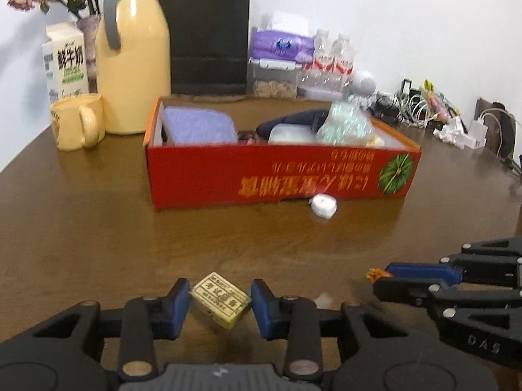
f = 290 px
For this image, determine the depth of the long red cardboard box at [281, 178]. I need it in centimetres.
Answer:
approx. 28 centimetres
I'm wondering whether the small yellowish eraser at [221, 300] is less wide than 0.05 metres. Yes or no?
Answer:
yes
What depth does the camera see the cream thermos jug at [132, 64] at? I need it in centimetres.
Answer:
approx. 41 centimetres
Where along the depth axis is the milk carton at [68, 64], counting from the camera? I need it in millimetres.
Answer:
approx. 450 millimetres
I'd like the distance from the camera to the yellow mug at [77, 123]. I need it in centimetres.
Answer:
approx. 40 centimetres
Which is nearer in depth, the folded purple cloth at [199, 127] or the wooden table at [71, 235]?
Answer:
the wooden table
